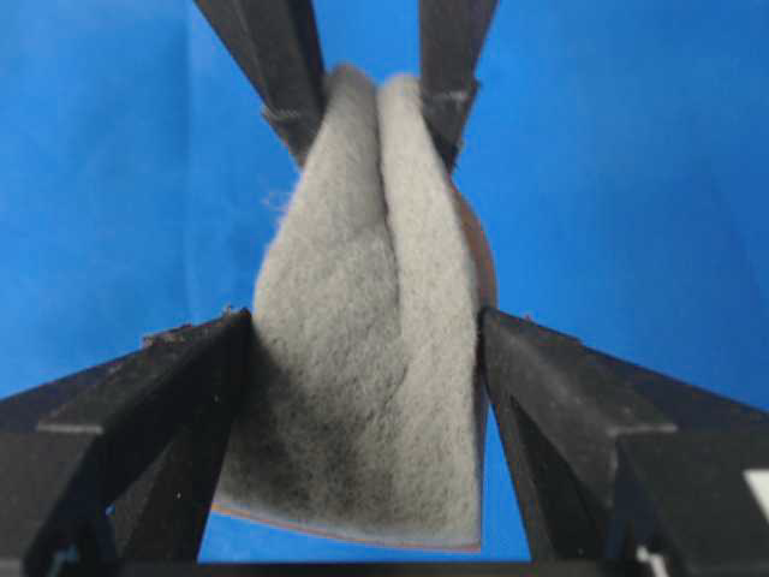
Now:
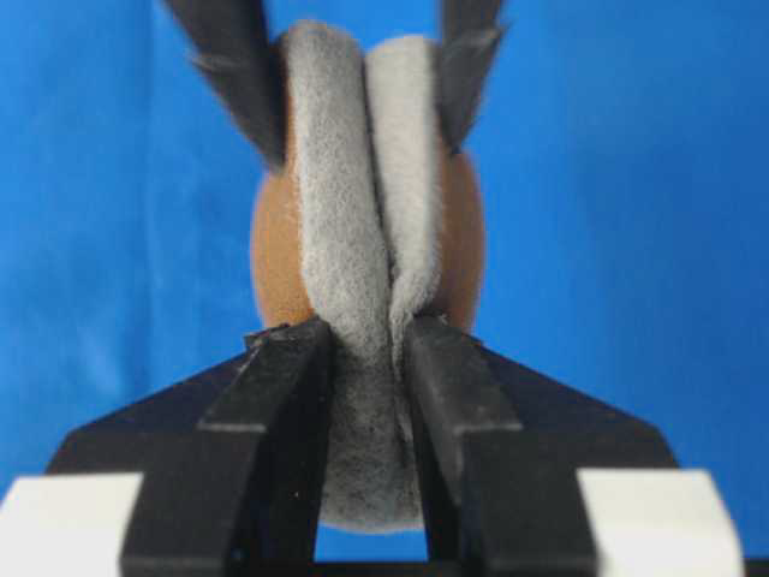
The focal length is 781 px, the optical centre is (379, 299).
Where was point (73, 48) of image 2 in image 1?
[126, 144]
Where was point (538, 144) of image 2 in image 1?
[552, 219]
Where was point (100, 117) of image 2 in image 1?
[149, 204]
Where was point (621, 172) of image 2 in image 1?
[631, 242]
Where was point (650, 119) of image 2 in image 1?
[656, 193]
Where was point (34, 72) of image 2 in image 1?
[90, 166]
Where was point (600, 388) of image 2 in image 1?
hidden
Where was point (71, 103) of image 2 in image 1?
[124, 193]
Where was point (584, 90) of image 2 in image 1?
[593, 169]
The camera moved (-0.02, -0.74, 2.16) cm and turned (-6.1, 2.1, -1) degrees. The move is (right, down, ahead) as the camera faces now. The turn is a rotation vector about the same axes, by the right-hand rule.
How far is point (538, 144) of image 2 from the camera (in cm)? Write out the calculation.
In image 1: (552, 219)
Lens distortion: small
Corrected for the turn = (552, 219) rotated by (6.1, -2.1, 1) degrees = (527, 137)
Disparity in x = 527 - 538 = -11 px
Pixels from centre = 527 - 379 = 148 px
Depth = (focal length * move right - pixels from centre * move ahead) / disparity = (781 * (-0.02) - 148 * 2.16) / (-11) = (-15.62 - 319.68) / (-11) = -335.3 / (-11) = 30.5 cm
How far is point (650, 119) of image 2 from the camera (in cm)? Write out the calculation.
In image 1: (656, 193)
Lens distortion: small
Corrected for the turn = (656, 193) rotated by (6.1, -2.1, 1) degrees = (632, 113)
Disparity in x = 632 - 650 = -18 px
Pixels from centre = 632 - 379 = 253 px
Depth = (focal length * move right - pixels from centre * move ahead) / disparity = (781 * (-0.02) - 253 * 2.16) / (-18) = (-15.62 - 546.48) / (-18) = -562.1 / (-18) = 31.2 cm
